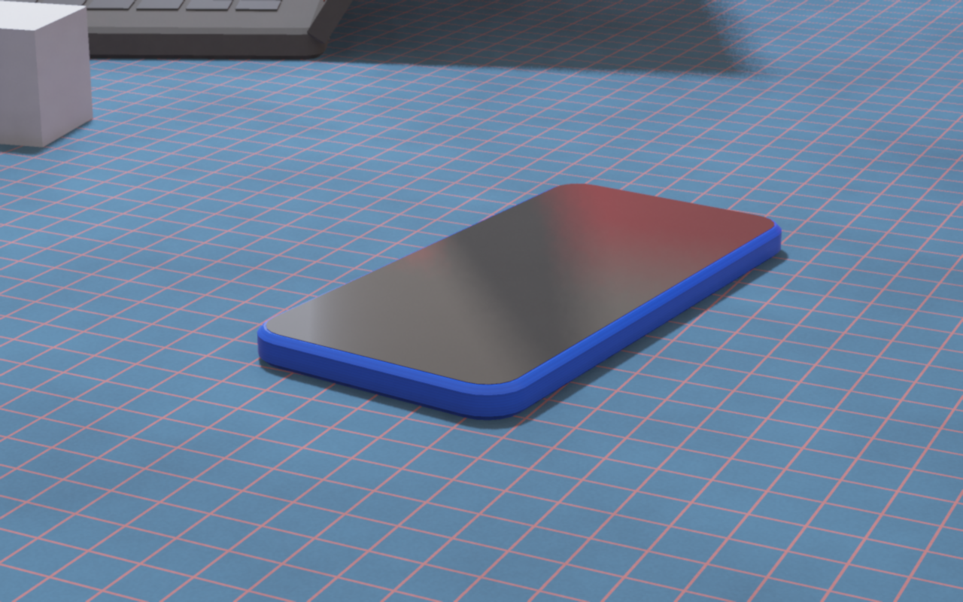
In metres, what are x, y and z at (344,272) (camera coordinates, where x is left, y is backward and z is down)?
(0.036, -0.526, -0.007)

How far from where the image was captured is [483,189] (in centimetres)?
59.7

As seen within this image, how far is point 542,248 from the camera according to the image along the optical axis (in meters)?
0.519

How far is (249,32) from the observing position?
0.747 meters

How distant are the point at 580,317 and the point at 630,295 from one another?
2.0 centimetres

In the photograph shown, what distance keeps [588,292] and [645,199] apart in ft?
0.258

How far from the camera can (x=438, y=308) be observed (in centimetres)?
47.7

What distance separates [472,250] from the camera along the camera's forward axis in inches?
20.37

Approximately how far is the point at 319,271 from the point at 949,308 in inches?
6.33

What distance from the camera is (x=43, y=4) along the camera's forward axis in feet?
2.167

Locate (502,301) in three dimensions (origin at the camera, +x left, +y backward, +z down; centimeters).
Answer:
(-0.5, -48.2, 0.0)

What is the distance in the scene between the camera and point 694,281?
0.500 metres

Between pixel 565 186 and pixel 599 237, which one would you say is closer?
pixel 599 237

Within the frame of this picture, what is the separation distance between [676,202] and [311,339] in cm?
14.1

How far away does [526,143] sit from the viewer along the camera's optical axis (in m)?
0.645

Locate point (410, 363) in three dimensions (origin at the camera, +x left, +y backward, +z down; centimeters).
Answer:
(1.6, -44.4, 1.4)

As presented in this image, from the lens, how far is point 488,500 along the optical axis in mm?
398

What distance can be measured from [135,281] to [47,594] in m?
0.168

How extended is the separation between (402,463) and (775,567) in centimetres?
8.4

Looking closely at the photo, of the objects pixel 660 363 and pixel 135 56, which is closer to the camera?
pixel 660 363

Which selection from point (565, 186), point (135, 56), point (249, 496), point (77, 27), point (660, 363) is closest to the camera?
point (249, 496)

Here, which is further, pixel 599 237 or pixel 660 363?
pixel 599 237

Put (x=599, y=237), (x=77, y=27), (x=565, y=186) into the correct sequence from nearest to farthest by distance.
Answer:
(x=599, y=237)
(x=565, y=186)
(x=77, y=27)
